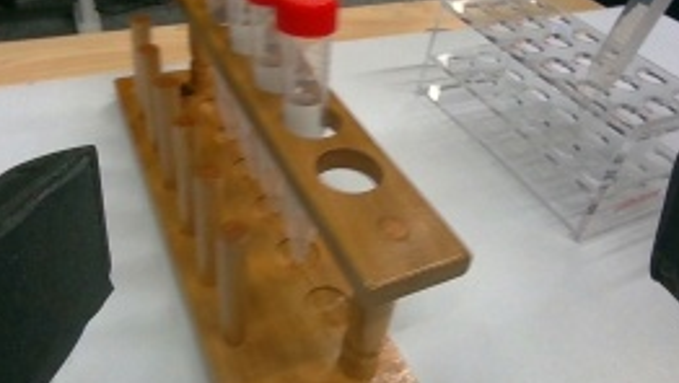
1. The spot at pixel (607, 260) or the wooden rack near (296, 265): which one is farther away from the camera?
spot at pixel (607, 260)
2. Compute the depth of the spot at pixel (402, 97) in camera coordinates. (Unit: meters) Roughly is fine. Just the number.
0.39
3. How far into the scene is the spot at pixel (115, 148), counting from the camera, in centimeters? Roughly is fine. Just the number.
31
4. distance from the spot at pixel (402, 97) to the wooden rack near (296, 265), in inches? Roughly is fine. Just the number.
7
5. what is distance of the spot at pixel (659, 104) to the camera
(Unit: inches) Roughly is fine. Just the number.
12
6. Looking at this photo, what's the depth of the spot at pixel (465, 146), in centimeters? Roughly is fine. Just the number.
36
